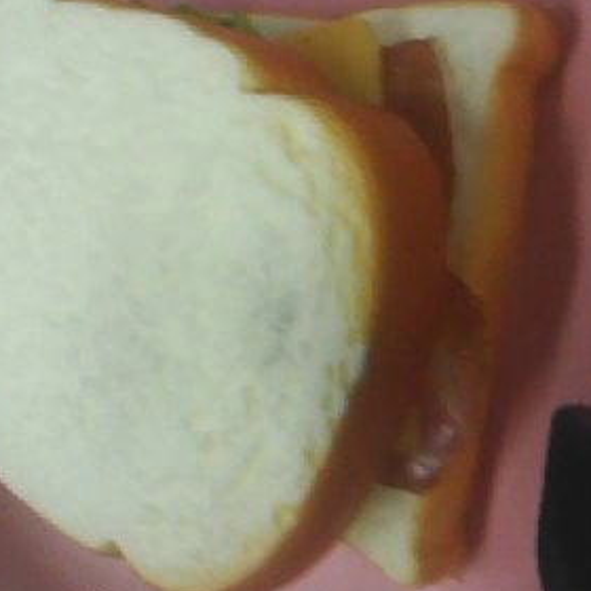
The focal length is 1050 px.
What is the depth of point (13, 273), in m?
0.21
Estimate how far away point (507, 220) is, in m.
0.19
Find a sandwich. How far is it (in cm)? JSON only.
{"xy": [150, 326], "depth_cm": 19.1}
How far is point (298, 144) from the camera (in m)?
0.17
